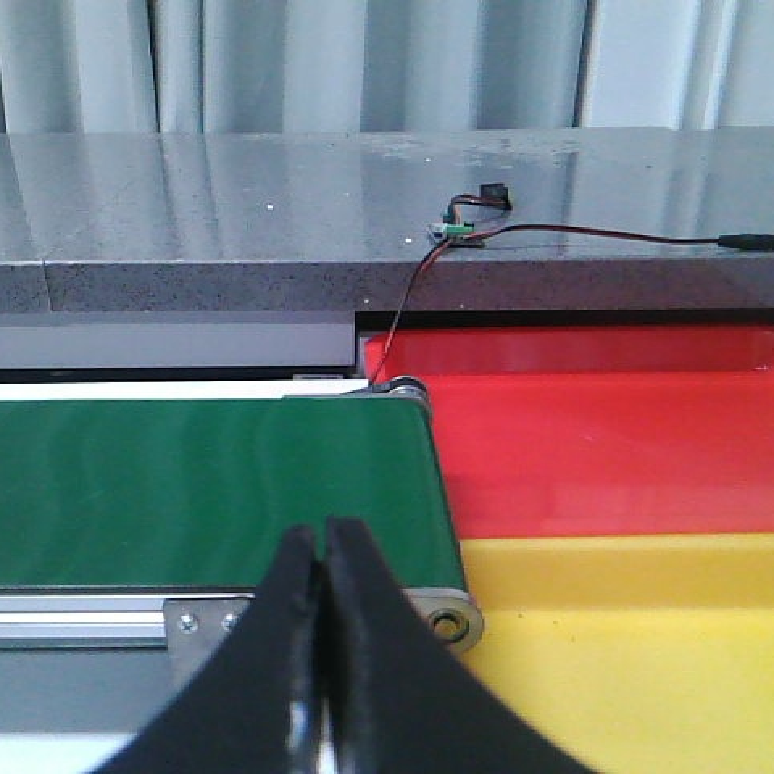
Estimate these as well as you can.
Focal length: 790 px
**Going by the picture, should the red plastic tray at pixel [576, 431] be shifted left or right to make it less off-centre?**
left

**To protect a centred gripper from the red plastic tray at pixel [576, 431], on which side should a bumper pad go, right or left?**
right

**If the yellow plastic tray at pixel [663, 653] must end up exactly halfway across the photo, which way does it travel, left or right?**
left

